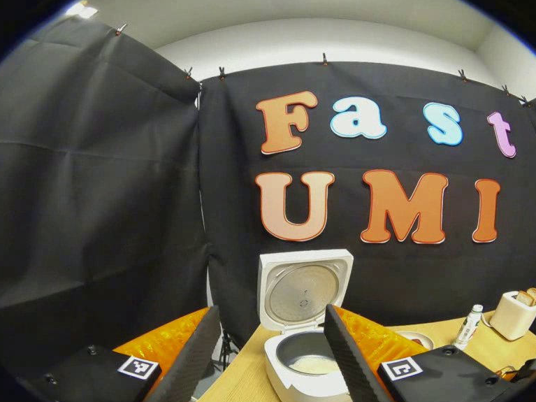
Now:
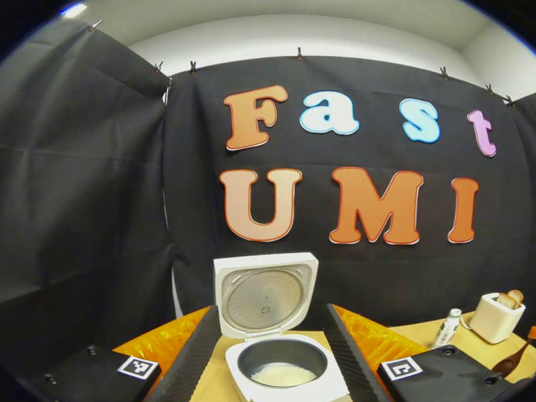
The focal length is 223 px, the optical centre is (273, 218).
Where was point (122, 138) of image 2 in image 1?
[160, 142]
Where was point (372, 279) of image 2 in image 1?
[400, 277]
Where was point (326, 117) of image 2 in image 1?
[355, 121]
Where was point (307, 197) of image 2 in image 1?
[340, 199]
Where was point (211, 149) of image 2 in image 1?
[245, 152]
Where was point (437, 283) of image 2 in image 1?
[461, 281]
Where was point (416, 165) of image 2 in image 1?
[441, 167]
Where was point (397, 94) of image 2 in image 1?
[420, 98]
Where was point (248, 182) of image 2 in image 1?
[283, 184]
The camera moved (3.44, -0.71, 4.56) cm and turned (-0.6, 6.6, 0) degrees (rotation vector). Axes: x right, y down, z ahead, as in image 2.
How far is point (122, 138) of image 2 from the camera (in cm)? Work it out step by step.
Same point in image 1: (160, 142)
Lens distortion: too large to triangulate
Depth ≈ 64.5 cm
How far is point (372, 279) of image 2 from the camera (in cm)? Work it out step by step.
Same point in image 1: (400, 277)
Lens distortion: too large to triangulate
Depth ≈ 76.2 cm
